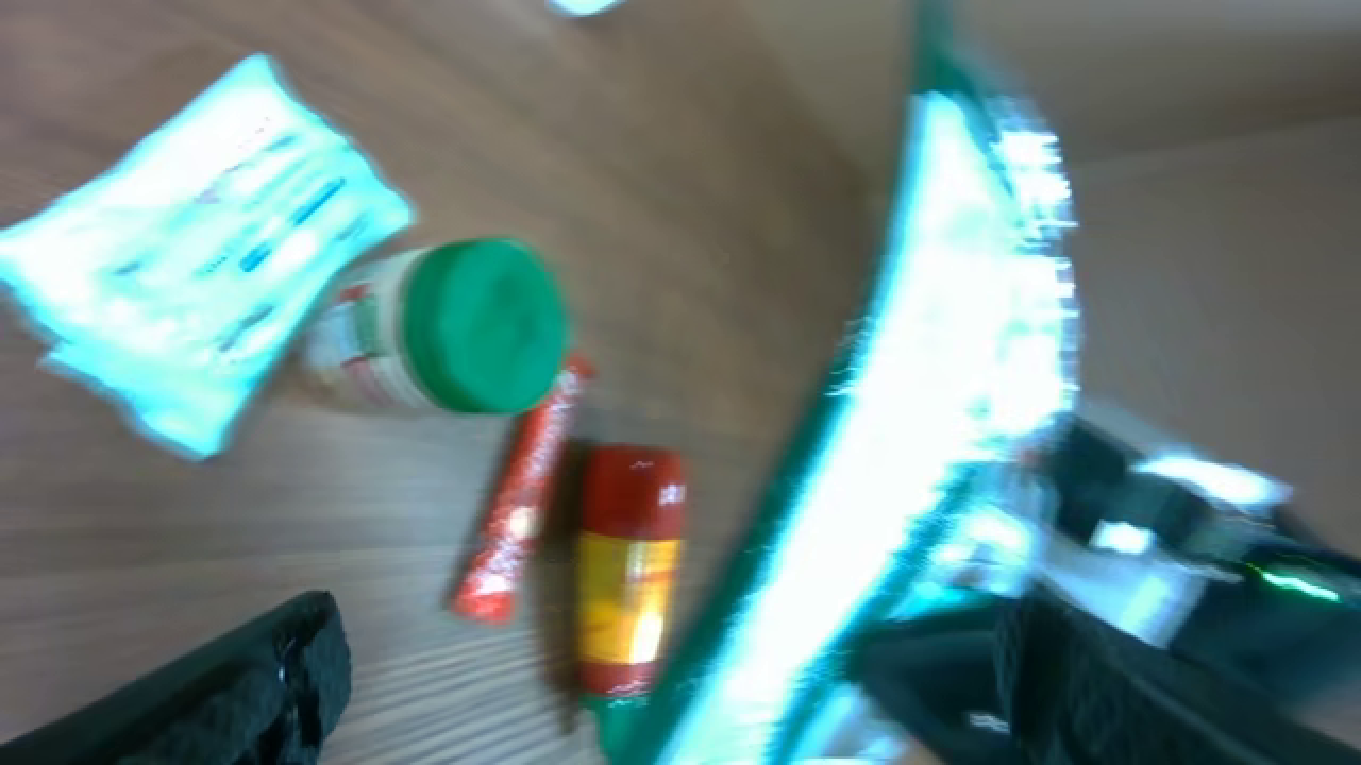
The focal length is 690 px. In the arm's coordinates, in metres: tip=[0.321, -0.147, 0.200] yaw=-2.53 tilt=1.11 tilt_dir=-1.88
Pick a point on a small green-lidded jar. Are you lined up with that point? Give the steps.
Small green-lidded jar: at (437, 336)
Spot straight below the gripper: (70, 532)
Gap right in the picture ≈ 0.067 m
Gap up in the picture ≈ 0.064 m
Picture right, in the arm's axes = (cos(yaw), sin(yaw)) = (cos(-2.53), sin(-2.53)) = (-0.819, -0.574)
Picture up, in the arm's axes = (-sin(yaw), cos(yaw)) = (0.574, -0.819)
Move = gap right · picture right + gap up · picture up = 0.067 · (-0.819, -0.574) + 0.064 · (0.574, -0.819) = (-0.018, -0.091) m
Target = tip + move = (0.321, -0.147) + (-0.018, -0.091) = (0.303, -0.238) m
Length of the move = √((-0.018)² + (-0.091)²) = 0.093 m
Lined up (within 0.02 m)? 0.093 ≥ 0.02, so no
